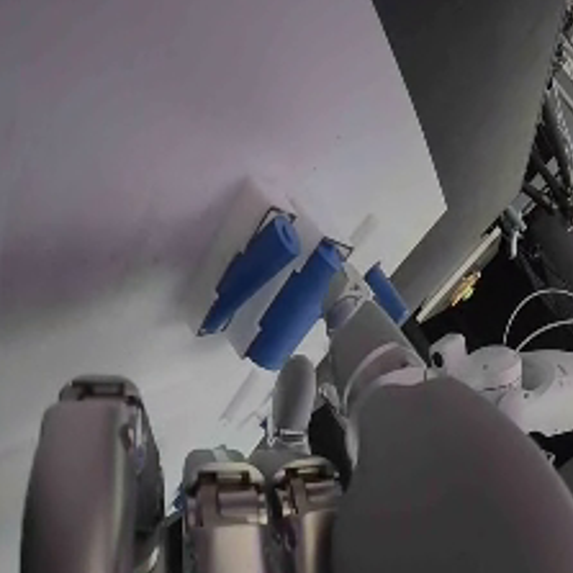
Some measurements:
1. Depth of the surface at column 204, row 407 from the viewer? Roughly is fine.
Looks like 9 inches.
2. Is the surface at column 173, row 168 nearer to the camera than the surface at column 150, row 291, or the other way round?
Should be the surface at column 173, row 168.
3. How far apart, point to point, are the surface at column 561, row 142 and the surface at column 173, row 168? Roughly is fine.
Roughly 35 inches.
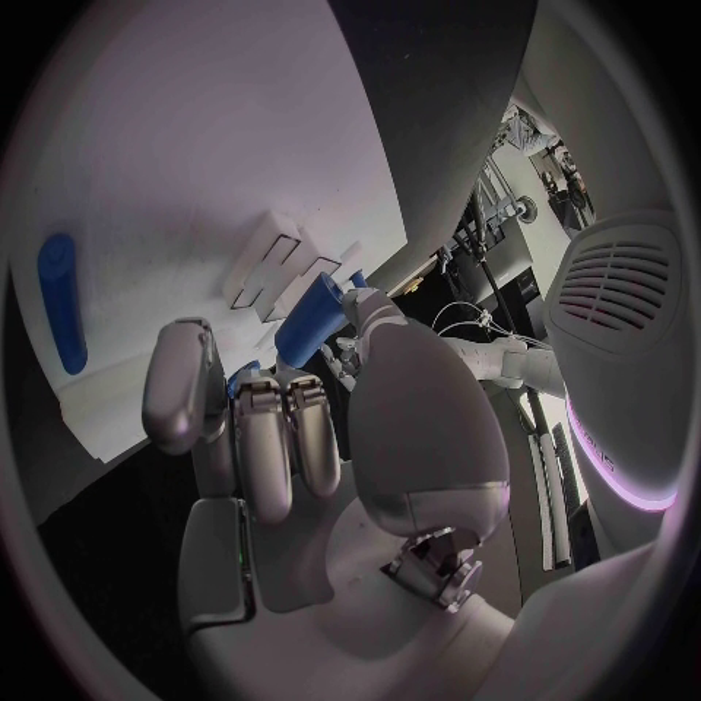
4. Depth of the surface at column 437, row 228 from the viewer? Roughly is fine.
Looks like 14 inches.
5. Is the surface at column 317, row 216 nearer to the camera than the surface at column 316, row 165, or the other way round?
Should be the surface at column 316, row 165.
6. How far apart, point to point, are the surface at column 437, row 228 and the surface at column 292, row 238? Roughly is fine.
Roughly 15 inches.
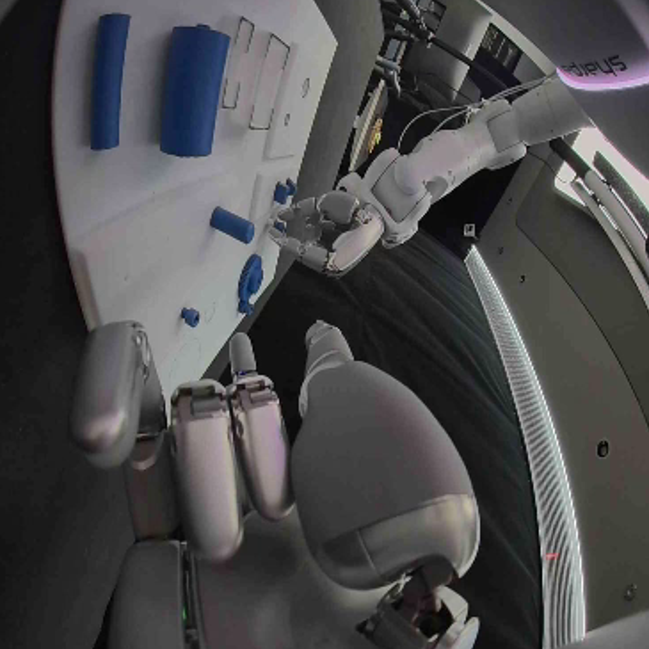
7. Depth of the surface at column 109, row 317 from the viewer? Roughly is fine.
Looks like 4 inches.
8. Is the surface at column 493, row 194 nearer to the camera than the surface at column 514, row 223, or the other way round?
Should be the surface at column 514, row 223.
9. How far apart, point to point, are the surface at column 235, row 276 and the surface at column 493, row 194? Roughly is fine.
Roughly 122 inches.
